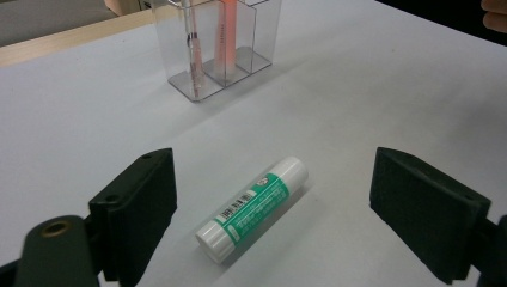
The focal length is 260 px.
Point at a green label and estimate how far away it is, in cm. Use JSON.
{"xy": [256, 203], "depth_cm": 18.3}
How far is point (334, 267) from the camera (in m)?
0.18
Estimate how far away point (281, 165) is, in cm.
20.7
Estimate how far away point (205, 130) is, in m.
0.26
